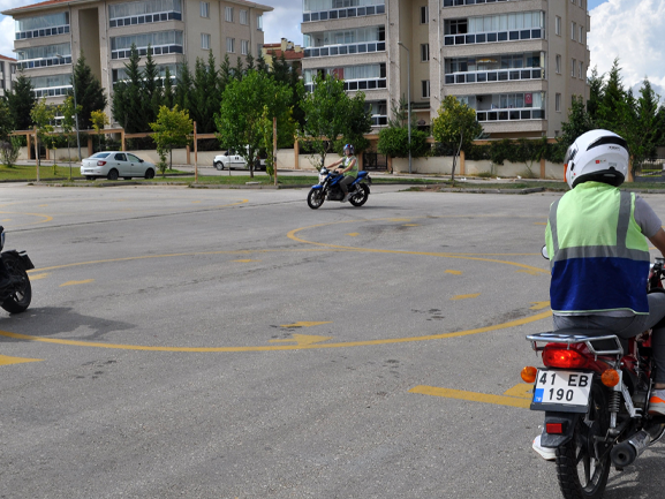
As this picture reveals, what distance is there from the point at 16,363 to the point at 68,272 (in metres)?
5.37

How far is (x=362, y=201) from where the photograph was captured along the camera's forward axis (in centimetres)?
2491

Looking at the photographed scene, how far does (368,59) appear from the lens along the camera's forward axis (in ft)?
236

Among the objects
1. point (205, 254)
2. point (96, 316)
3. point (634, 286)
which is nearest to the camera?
point (634, 286)

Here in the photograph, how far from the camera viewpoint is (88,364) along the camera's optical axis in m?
7.10

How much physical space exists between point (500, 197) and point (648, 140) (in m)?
15.8

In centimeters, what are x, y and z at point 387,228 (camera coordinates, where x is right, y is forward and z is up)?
(108, 1821, 40)

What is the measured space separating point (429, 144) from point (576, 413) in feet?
188

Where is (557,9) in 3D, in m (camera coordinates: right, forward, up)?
(15.91, 66.89, 16.97)

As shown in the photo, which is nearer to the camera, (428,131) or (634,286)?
(634,286)

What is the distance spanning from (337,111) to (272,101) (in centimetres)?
423

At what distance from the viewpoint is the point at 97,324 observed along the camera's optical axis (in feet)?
28.6

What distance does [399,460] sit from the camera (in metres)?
4.86

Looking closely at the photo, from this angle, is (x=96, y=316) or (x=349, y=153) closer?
(x=96, y=316)

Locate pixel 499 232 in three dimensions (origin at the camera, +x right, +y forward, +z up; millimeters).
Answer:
(3130, 17531, 322)

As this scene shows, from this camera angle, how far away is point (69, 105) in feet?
175

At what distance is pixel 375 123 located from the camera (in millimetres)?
70948

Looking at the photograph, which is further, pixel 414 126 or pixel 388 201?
pixel 414 126

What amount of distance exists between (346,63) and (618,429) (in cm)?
7001

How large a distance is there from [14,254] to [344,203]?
1749 cm

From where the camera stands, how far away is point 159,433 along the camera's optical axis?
534 centimetres

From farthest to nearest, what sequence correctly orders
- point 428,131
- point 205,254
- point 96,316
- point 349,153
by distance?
point 428,131, point 349,153, point 205,254, point 96,316

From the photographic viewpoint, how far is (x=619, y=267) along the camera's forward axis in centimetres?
432
